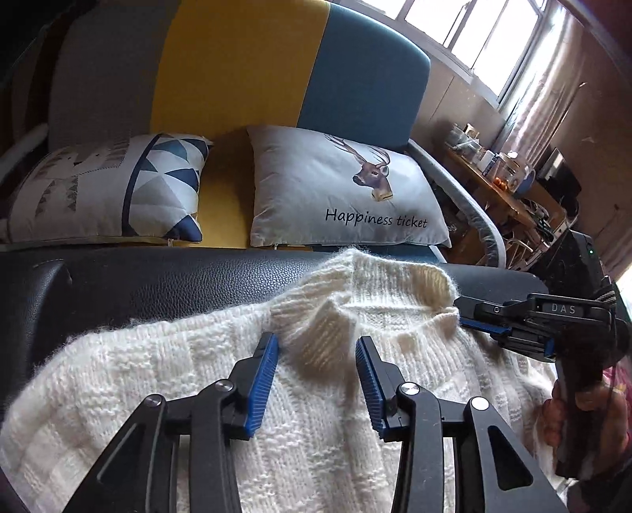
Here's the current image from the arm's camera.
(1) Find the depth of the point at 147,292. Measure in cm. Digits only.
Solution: 12.6
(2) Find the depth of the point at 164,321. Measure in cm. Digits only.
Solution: 11.6
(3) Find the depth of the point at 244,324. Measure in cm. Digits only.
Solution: 12.9
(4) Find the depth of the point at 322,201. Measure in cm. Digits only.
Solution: 43.8
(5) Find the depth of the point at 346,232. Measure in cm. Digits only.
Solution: 47.7
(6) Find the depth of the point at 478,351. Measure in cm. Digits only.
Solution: 16.8
